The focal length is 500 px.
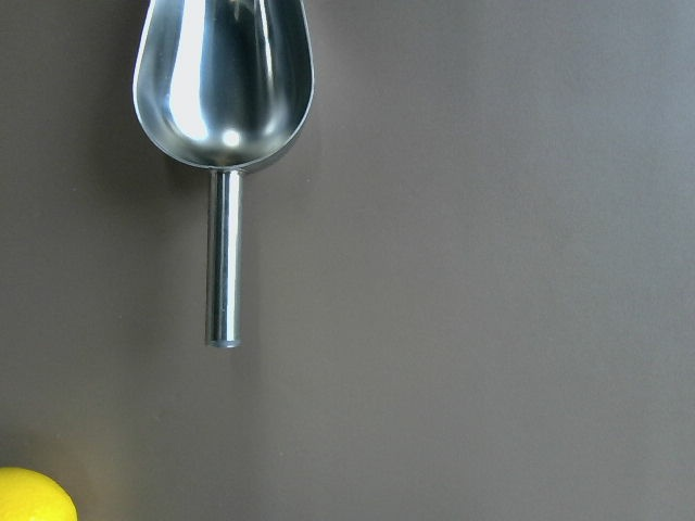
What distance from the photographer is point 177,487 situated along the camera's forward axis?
1.090 ft

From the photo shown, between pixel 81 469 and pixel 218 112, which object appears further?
pixel 81 469

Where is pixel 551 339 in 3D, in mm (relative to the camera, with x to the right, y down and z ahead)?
(129, 51, 320)

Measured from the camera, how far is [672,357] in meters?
0.320

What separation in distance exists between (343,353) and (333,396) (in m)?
0.029

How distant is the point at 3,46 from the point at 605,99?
0.370 m

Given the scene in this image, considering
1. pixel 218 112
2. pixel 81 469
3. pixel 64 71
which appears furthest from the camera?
pixel 81 469

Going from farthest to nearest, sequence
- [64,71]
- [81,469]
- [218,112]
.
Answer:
[81,469]
[64,71]
[218,112]

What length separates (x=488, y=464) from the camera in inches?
12.95

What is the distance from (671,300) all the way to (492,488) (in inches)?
6.58

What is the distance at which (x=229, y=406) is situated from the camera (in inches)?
12.87

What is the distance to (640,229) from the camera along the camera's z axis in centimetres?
31.3

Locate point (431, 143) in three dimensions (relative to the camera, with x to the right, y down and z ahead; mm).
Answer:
(51, -71, 310)

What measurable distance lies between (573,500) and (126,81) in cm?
39.2

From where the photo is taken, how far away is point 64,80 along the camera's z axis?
0.308 meters

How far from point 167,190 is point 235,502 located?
0.209 m

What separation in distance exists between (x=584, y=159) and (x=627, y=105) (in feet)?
0.132

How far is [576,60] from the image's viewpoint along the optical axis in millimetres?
304

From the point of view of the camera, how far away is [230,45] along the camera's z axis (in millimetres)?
287

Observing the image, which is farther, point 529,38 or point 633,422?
point 633,422

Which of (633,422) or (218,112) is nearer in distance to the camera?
(218,112)

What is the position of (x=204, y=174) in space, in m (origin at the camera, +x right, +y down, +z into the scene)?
(-0.090, -0.053, 0.313)

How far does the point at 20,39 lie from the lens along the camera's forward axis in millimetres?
306
